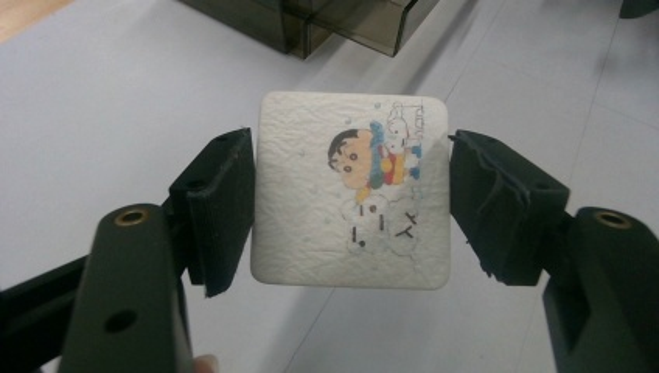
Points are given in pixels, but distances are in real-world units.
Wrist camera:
Operator: Quick check: how far is the spot at (213, 310) from the spot at (411, 227)?
Robot: 12.0 cm
Operator: How far back from the lens is the spot at (482, 131)?
Robot: 23.0 cm
Operator: How far away from the viewer does the spot at (213, 310) sit?
Robot: 16.7 cm
Operator: Say the depth of the spot at (437, 350).
Robot: 16.2 cm
Operator: Ranking the spot at (108, 170) and the spot at (487, 344) by distance from the camera, which comes out farther?
Robot: the spot at (108, 170)
